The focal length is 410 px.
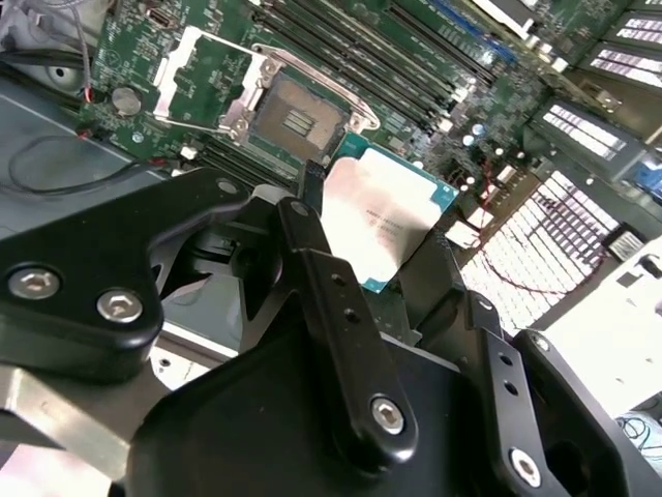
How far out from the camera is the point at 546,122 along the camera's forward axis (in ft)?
0.91

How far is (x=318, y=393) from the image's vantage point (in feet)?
0.23

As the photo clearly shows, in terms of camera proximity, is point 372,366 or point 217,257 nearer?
point 372,366

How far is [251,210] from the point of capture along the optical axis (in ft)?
0.37

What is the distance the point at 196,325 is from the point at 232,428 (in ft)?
0.57

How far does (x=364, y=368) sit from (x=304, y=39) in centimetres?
25.5

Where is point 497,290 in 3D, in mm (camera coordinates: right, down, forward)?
(113, 30, 276)

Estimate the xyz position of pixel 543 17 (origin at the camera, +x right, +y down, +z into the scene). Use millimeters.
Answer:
(138, -148, 261)

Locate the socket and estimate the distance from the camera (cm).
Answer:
[299, 118], 29.8 cm

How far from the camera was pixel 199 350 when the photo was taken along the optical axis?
0.717 feet

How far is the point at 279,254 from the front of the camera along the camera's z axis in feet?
0.34

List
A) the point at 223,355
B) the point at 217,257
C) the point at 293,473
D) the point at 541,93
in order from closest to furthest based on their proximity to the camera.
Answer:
the point at 293,473
the point at 217,257
the point at 223,355
the point at 541,93

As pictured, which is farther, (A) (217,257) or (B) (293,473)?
(A) (217,257)

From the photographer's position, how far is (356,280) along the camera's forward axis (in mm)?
93

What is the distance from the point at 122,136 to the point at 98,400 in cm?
29.8

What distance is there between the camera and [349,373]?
0.07 meters

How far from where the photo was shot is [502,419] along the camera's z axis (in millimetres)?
76

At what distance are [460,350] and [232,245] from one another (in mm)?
64
